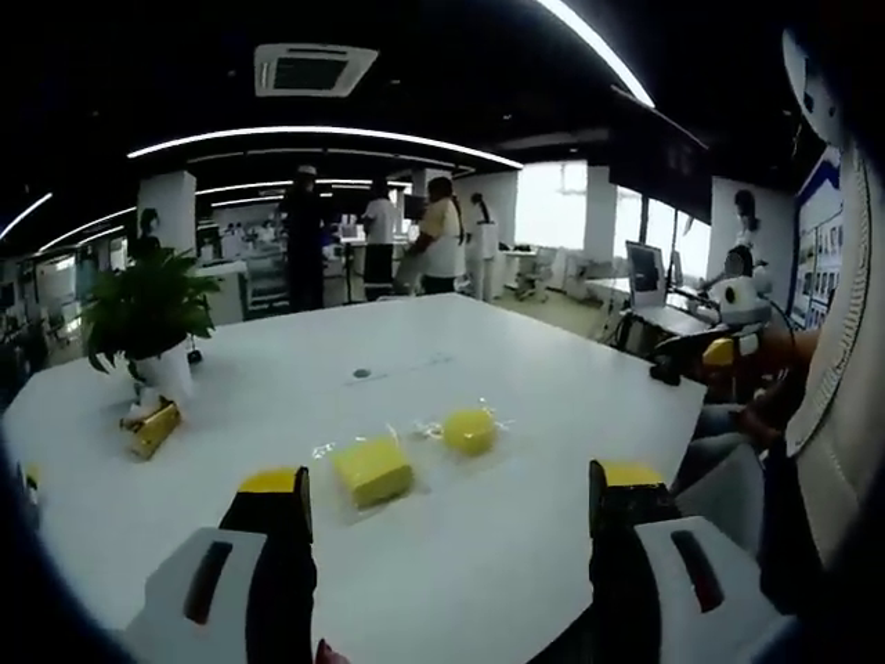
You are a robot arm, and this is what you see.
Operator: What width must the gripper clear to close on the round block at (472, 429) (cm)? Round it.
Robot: around 8 cm
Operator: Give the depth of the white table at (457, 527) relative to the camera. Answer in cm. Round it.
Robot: around 28 cm
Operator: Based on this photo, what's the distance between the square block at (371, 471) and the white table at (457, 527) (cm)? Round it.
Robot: around 12 cm
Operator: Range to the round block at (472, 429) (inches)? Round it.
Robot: around 16 in
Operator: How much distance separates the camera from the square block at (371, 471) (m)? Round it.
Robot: around 0.32 m
